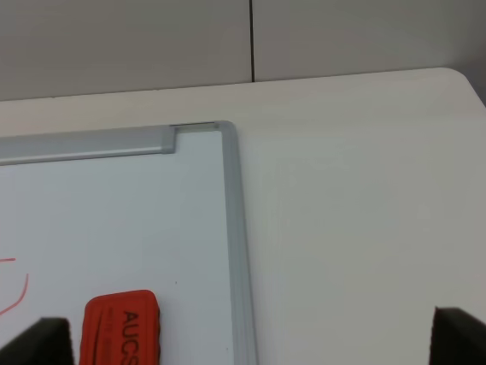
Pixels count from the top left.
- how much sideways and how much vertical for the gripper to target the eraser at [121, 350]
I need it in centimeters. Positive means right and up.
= [-8.1, -17.3]
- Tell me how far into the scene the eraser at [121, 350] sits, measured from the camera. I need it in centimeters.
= 38.6
